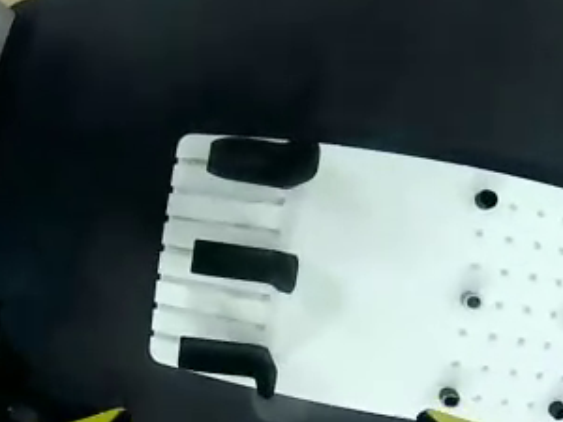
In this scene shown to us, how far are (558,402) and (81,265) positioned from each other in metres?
0.354

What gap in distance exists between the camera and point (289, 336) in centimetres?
23.1

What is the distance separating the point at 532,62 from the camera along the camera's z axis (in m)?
0.221

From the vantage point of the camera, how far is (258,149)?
223 millimetres

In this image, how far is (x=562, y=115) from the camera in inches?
8.37

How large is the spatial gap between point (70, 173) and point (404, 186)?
253mm

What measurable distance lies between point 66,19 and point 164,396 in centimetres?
36.0

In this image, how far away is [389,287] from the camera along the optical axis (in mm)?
222

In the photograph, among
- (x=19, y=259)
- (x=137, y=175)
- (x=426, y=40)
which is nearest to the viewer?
(x=426, y=40)

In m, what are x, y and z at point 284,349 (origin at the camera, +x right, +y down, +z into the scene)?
(0.002, 0.084, 0.231)

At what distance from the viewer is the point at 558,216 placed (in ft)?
0.664

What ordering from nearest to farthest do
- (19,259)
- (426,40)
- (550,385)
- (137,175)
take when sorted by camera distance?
1. (550,385)
2. (426,40)
3. (137,175)
4. (19,259)

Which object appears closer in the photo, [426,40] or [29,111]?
[426,40]

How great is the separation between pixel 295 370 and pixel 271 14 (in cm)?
24.8

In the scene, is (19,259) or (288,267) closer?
(288,267)

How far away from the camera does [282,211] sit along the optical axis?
0.792ft

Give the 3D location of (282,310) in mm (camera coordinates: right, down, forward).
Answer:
(0, 60, 234)

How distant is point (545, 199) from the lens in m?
0.206

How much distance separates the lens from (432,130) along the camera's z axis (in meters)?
0.232

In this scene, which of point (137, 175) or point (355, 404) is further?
point (137, 175)

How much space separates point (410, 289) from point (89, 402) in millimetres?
262

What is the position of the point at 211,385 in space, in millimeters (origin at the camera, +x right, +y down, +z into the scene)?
(-49, 117, 247)

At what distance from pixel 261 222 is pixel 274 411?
12.4 centimetres
